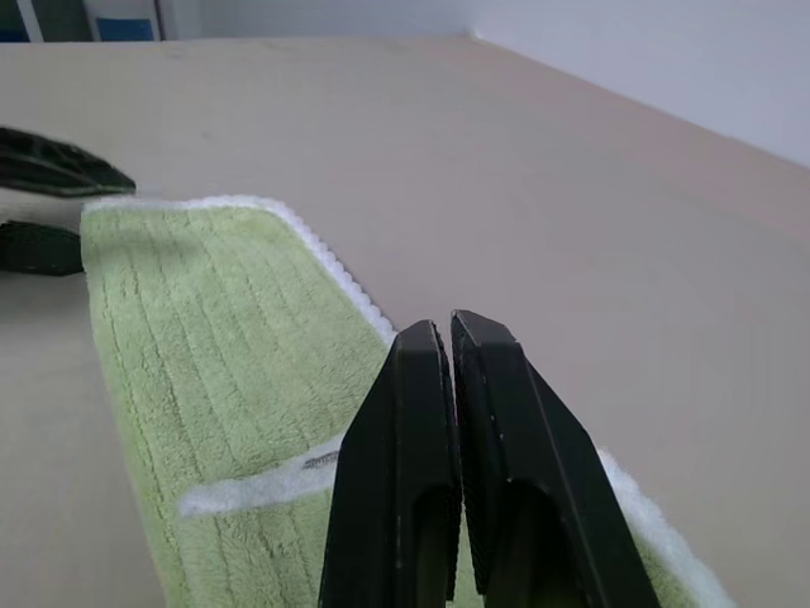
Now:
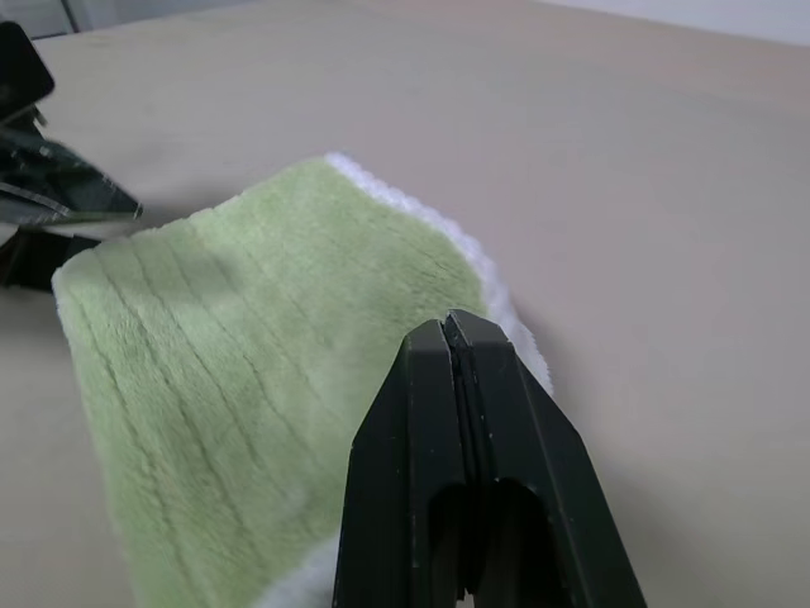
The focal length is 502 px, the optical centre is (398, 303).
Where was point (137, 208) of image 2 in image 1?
moved
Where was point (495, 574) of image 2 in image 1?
on the gripper
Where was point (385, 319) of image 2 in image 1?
hidden
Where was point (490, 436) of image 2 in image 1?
on the gripper
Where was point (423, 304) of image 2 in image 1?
hidden
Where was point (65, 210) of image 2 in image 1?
moved
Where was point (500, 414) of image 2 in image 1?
on the gripper
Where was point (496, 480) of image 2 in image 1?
on the gripper
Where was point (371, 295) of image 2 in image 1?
hidden
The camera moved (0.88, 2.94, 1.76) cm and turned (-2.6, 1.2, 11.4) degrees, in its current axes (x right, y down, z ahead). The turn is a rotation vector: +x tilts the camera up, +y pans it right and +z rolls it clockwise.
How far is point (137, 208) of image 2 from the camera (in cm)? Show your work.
Same point in image 1: it moved, so can't triangulate
Estimated depth ≈ 16.2 cm
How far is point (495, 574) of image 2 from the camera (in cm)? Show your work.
Same point in image 1: it moves with the camera, so can't triangulate
Estimated depth ≈ 6.2 cm
